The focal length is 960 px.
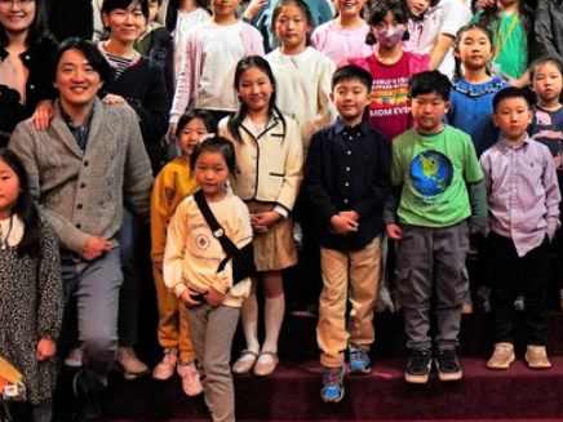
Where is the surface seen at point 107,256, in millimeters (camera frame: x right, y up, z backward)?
(-622, -160, -3665)

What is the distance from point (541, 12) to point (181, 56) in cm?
169

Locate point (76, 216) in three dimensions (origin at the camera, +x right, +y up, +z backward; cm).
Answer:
(-73, -1, -362)

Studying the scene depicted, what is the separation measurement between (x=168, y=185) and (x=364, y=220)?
76cm

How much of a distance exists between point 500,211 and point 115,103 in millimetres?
1567

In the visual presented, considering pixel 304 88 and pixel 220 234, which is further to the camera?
pixel 304 88

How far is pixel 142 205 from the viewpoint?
3.84 metres

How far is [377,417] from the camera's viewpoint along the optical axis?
3.80m

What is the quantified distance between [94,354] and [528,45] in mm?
2383

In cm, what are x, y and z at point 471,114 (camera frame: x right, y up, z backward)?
(84, 43, -415)

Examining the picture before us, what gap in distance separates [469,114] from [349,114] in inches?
26.0

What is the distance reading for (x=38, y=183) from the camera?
3.62 m

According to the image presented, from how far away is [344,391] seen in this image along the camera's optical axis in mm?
3806

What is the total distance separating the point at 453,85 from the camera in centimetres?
422

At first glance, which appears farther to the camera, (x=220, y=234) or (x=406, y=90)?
(x=406, y=90)

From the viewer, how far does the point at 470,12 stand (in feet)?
15.1

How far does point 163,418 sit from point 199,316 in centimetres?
58

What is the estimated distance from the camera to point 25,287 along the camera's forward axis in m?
3.35

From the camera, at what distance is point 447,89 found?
380cm

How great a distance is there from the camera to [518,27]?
442cm
